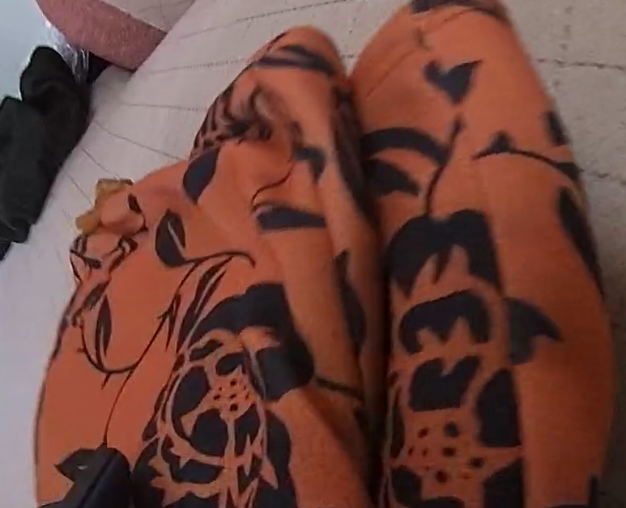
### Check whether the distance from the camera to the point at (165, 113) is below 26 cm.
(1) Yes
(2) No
2

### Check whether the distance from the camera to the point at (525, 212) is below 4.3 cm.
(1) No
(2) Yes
1

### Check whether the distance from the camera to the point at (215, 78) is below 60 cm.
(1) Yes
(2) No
1

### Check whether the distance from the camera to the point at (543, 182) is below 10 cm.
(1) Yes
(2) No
1

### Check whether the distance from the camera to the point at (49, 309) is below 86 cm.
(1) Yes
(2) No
1

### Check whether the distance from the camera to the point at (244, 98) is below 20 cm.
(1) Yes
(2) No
1

